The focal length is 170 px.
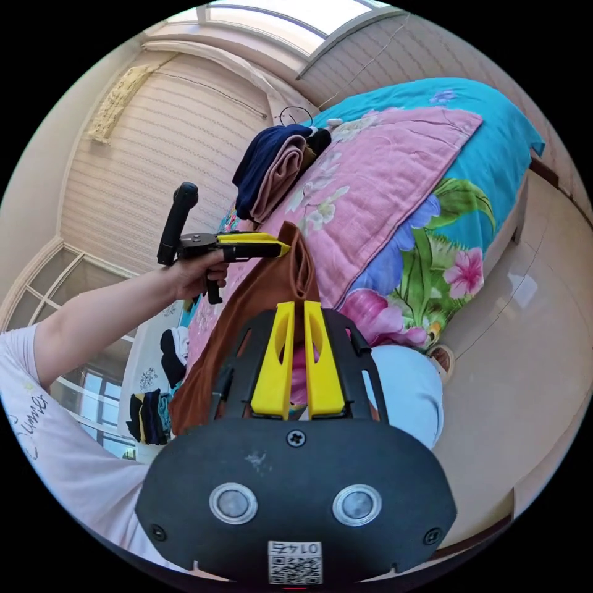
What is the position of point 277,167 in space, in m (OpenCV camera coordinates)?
(-0.057, -0.404, 0.427)

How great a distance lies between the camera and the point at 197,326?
3.400 feet

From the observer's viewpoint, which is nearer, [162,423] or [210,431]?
[210,431]

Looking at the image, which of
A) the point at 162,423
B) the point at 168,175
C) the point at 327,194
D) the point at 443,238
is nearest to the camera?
the point at 443,238

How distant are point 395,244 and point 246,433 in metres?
0.236

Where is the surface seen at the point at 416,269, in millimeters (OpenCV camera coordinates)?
(158, -42, 191)

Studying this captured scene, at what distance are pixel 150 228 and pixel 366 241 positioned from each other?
9.538 ft

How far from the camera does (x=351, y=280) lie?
9.03 inches

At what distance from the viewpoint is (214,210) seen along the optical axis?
2.064 m

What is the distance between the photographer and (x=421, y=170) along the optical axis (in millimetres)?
161

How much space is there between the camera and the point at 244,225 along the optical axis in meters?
0.831

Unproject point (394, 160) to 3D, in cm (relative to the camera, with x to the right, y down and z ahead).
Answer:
(16.2, -23.1, 19.8)

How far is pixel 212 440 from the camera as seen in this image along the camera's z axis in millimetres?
42

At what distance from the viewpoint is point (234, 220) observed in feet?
4.194

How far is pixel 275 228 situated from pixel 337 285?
324 mm

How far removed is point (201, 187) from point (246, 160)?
1.854 meters

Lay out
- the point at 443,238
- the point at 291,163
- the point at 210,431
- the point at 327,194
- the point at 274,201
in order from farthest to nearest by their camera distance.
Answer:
the point at 274,201, the point at 291,163, the point at 327,194, the point at 443,238, the point at 210,431

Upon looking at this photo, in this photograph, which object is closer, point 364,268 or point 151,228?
point 364,268

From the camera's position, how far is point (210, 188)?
6.036ft

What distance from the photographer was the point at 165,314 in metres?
2.025

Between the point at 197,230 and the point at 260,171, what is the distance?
2.216 meters

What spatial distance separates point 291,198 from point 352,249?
0.330 meters

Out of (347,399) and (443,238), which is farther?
(443,238)
